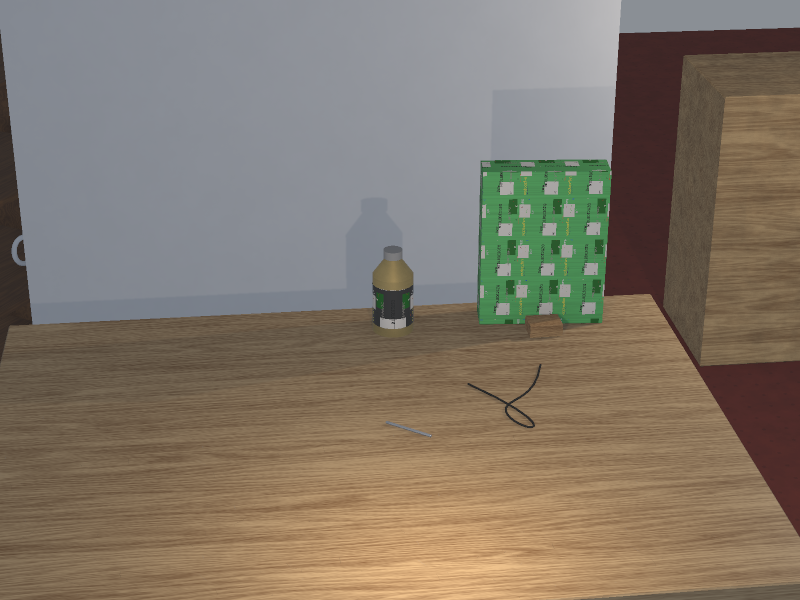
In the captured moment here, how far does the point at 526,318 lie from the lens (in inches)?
97.97

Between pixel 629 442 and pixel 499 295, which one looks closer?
pixel 629 442

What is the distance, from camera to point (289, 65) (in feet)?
8.976

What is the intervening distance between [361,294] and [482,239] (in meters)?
0.536

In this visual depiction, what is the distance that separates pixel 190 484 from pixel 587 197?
775mm

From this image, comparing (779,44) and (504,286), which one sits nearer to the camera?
(504,286)

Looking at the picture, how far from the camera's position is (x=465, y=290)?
296.2 cm

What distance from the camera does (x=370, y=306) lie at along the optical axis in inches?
116.25

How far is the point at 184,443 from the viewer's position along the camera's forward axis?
2.177m

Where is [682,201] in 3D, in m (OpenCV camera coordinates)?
(0.752, -0.262, 4.191)

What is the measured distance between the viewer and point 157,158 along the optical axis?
2.780 metres

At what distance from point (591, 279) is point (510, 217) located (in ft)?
0.556

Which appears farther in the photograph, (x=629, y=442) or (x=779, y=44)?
(x=779, y=44)

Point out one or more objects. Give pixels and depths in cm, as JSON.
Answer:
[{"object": "box", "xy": [542, 239], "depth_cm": 245.3}, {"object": "block", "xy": [543, 325], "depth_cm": 246.4}]

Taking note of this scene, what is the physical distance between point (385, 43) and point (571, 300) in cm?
58.8

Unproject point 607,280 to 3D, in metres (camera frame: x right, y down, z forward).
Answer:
(0.606, -0.057, 4.597)

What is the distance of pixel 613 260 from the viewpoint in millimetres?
4727

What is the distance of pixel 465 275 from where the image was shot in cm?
294.9
